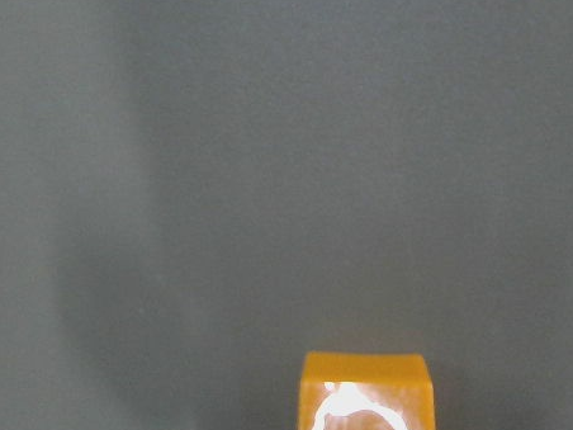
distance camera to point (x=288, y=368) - 6 inches.
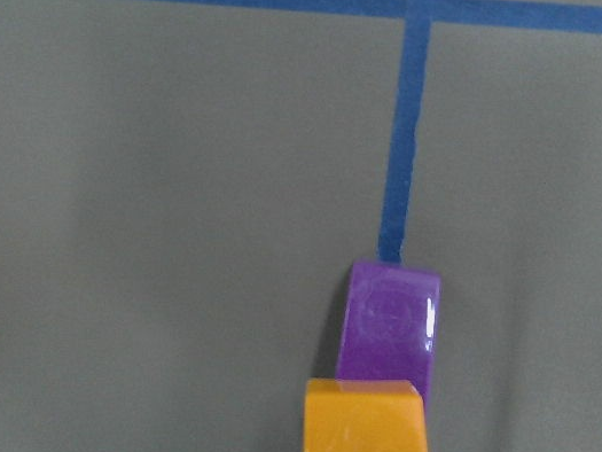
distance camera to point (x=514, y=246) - 8 inches.
